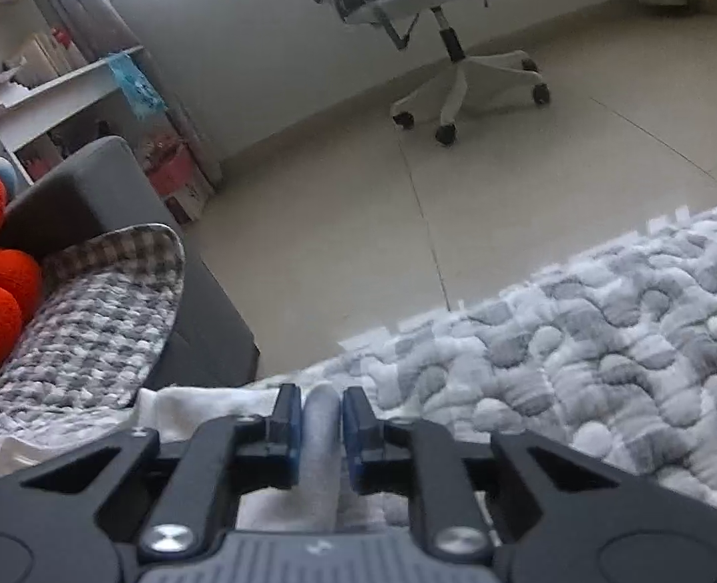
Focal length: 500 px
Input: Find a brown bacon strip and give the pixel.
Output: The camera can't see the brown bacon strip from here.
Input: The point at (209,13) vs the point at (14,204): is the first one farther from the camera? Write 1 for yes and 0 for no.
Output: 1
Input: Where in the image can you see a quilted cover?
Output: (645,334)
Input: Looking at this photo, what's the depth of the point at (311,294)? Answer in metres.
Output: Roughly 1.112 metres
